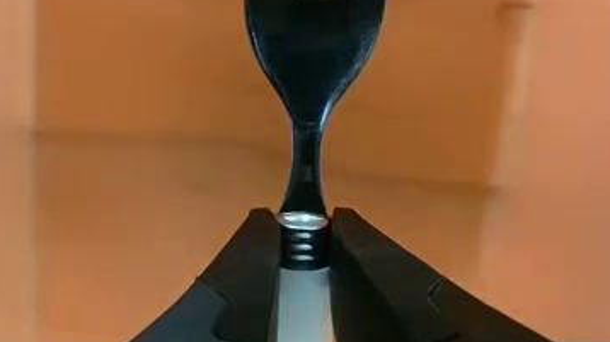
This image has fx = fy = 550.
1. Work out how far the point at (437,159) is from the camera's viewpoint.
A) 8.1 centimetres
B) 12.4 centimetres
B
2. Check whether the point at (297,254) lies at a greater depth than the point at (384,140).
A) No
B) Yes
A
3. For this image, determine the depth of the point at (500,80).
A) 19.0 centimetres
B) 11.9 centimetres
B
